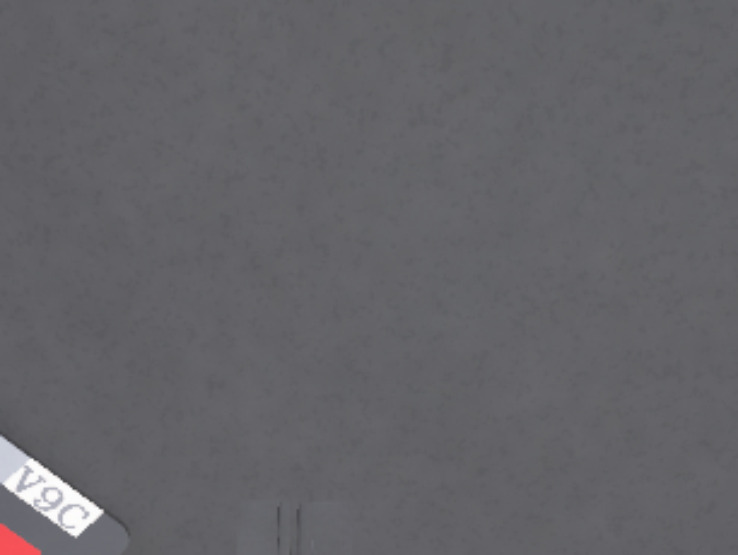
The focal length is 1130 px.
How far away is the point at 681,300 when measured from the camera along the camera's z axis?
5.52 inches

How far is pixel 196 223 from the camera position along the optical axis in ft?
0.44

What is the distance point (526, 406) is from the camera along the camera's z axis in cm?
14.6

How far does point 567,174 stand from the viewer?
13.2cm

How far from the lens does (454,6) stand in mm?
123

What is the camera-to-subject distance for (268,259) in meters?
0.14

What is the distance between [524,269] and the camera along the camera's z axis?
0.14 m
